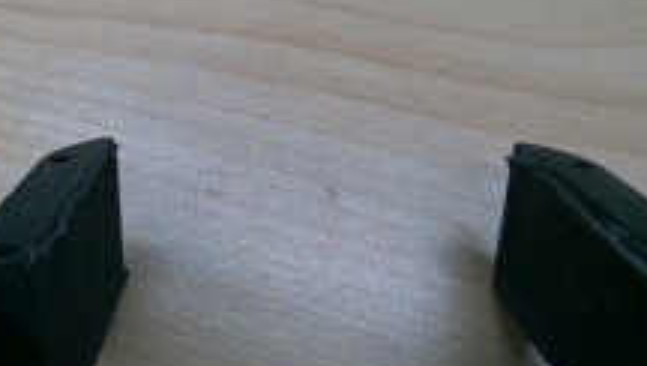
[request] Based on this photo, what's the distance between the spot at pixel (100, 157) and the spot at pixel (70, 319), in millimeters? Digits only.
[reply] 23
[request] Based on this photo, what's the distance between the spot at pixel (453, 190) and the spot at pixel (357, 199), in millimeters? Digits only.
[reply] 17
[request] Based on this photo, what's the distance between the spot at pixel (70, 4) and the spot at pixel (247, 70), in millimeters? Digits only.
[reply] 40
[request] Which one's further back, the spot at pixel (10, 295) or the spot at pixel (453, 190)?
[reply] spot at pixel (453, 190)
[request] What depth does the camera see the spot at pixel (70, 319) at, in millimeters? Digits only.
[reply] 71
